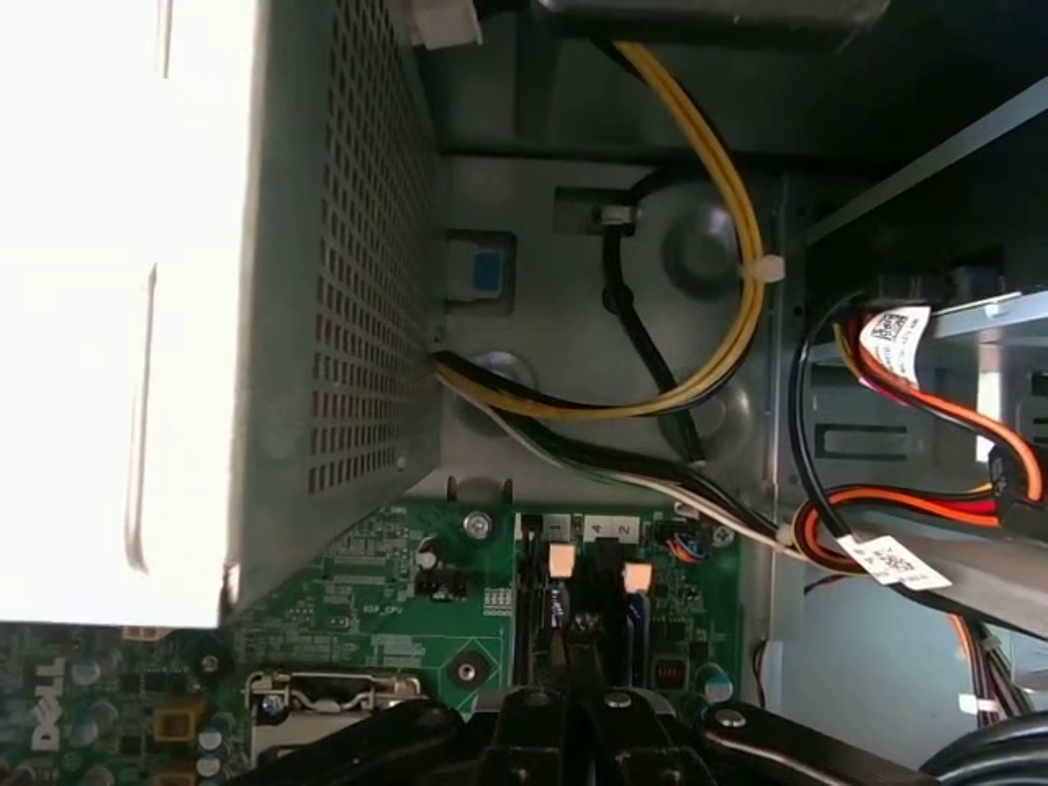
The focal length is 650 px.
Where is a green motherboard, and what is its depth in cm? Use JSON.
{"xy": [377, 573], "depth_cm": 19.2}
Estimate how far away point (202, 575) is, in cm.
5.0
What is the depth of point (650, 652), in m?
0.19
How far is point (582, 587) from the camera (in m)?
0.18
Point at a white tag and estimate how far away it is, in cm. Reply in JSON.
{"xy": [891, 338], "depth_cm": 14.0}
